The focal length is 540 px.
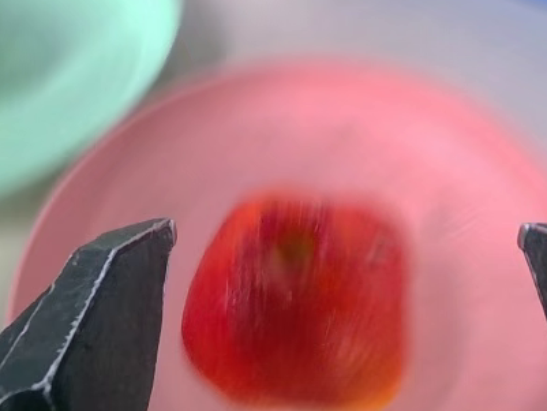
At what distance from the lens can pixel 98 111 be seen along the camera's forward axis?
9.26 inches

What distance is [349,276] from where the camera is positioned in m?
0.15

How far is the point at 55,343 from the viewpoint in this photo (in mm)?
64

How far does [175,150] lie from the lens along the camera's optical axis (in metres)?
0.22

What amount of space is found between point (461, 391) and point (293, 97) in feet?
0.44

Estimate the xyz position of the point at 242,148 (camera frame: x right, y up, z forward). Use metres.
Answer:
(-0.013, 0.024, 0.226)

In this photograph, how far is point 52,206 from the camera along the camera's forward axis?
19.1 centimetres

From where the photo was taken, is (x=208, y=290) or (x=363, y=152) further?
(x=363, y=152)

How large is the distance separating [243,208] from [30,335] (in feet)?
0.35

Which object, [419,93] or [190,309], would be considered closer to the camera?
[190,309]

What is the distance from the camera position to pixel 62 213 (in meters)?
0.19

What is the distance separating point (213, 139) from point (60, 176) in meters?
0.06

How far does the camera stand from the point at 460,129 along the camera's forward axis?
0.22 m

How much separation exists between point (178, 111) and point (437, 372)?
140 millimetres

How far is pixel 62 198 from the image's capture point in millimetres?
194

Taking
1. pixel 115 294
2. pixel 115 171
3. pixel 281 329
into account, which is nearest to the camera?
pixel 115 294

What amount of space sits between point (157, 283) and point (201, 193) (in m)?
0.12

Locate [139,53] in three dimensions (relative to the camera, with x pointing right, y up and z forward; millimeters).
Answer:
(-62, 70, 251)

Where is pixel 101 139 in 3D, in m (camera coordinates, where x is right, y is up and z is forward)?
(-0.065, 0.025, 0.208)

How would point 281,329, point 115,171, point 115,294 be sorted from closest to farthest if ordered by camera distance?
point 115,294, point 281,329, point 115,171

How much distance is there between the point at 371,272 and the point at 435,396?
0.173 ft

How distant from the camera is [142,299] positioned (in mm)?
86
